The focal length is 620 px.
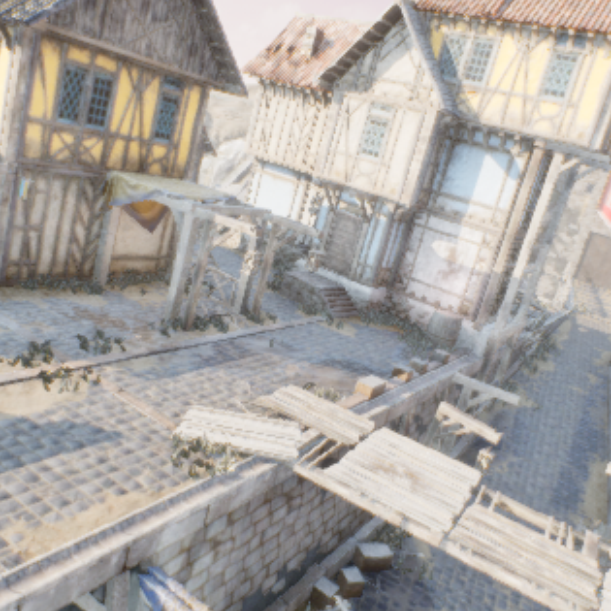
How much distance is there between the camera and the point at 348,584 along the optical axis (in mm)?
12460

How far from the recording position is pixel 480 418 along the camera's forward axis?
2212cm

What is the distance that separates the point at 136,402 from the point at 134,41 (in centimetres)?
908

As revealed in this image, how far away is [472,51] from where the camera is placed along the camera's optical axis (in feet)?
61.7

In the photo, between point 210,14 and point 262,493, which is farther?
point 210,14

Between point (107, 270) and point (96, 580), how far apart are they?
35.1ft

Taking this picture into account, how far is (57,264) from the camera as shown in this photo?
15806 millimetres

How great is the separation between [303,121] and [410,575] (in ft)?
53.5

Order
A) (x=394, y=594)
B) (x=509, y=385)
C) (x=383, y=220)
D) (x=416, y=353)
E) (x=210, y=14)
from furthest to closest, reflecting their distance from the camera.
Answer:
(x=509, y=385)
(x=383, y=220)
(x=416, y=353)
(x=210, y=14)
(x=394, y=594)

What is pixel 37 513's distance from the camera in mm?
7669

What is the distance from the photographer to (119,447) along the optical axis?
9524 mm

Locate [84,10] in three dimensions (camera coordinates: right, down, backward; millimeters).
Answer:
(-4893, -6550, -13597)

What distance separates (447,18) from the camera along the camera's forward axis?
62.7 ft

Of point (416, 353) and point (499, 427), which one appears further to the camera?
point (499, 427)

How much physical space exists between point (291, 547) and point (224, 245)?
16.7 meters

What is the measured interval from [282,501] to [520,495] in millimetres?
10344

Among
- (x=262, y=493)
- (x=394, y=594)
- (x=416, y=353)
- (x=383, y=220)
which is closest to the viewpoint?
(x=262, y=493)

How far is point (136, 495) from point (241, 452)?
2.20m

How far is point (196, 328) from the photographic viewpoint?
15458 mm

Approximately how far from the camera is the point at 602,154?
17994 millimetres

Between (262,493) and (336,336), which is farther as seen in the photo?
(336,336)

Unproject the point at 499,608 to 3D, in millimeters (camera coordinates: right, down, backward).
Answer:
(4186, 6498, -13542)

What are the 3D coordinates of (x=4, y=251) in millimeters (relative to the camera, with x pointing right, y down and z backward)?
(-6983, -1285, -14435)
